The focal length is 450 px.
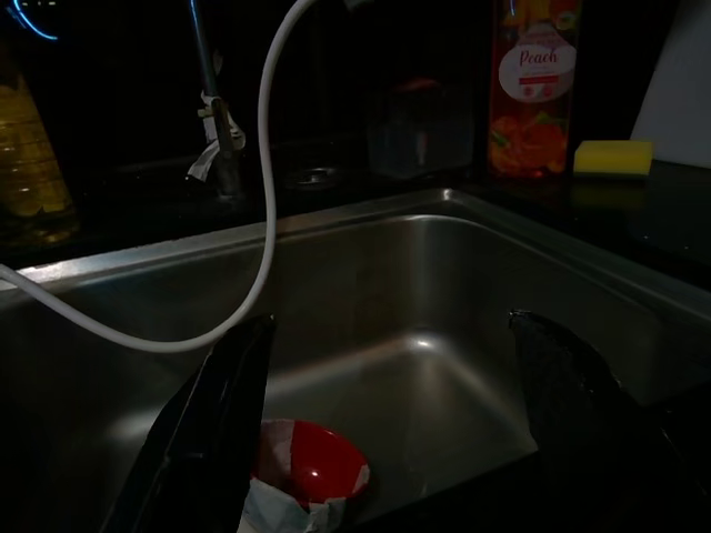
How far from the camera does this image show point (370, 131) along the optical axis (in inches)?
22.13

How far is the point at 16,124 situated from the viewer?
0.42 m

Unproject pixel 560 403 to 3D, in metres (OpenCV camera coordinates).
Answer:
(0.039, 0.028, 0.085)

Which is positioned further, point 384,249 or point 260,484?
point 384,249

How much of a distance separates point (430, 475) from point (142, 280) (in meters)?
0.34

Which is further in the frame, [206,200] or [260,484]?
[206,200]

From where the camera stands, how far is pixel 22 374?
1.301 feet

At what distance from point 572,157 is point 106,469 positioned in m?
0.61

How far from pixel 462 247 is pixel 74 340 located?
408mm

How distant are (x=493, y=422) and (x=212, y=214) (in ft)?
1.21

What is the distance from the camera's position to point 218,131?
446 mm

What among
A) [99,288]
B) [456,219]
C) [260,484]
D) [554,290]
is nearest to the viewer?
[260,484]

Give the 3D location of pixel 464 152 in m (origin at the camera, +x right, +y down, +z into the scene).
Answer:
(0.141, -0.132, 0.570)

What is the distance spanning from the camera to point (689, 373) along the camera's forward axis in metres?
0.28

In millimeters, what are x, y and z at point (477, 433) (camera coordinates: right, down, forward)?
(125, 180, 450)

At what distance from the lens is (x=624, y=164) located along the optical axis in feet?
1.50

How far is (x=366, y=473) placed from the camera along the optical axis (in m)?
0.40

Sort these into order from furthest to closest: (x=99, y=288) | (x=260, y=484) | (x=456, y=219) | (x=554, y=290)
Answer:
(x=456, y=219)
(x=99, y=288)
(x=554, y=290)
(x=260, y=484)

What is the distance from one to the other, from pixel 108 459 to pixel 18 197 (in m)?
0.28

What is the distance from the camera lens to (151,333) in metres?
0.47

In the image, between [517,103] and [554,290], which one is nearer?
[554,290]

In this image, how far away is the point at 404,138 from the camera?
534 mm

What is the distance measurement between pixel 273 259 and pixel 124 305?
157 mm
